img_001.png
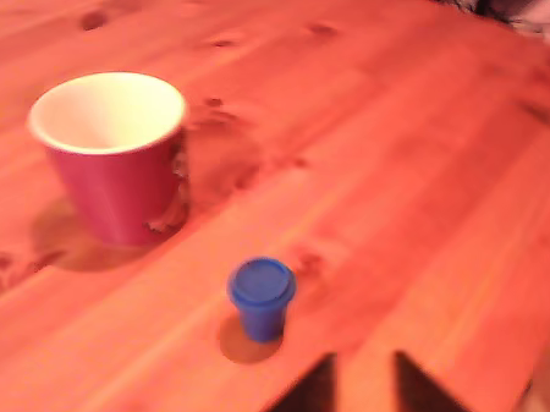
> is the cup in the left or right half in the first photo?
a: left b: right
a
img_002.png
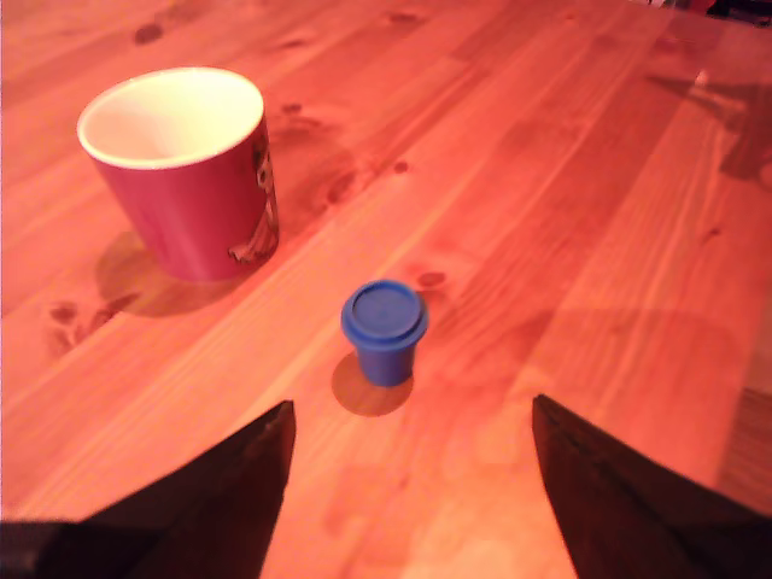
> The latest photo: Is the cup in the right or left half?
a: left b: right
a
